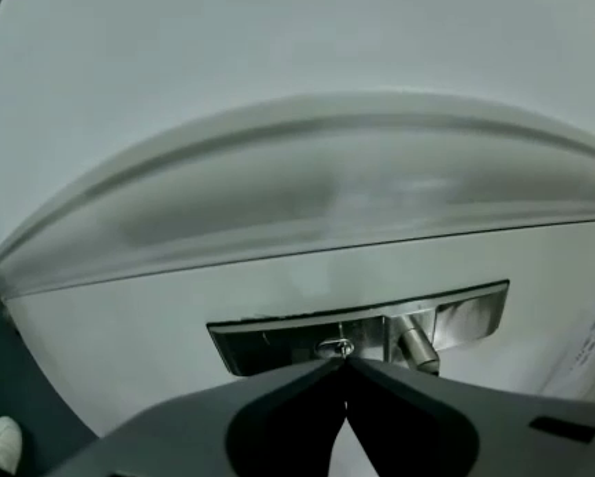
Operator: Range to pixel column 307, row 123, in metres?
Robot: 0.124 m
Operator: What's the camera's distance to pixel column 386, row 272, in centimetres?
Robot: 16.9 cm
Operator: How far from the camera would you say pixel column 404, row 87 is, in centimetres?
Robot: 10.7 cm
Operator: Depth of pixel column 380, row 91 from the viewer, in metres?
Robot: 0.110 m
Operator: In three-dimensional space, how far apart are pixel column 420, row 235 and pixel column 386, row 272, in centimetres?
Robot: 4.5 cm
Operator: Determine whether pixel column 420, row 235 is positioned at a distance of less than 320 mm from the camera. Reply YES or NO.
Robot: YES
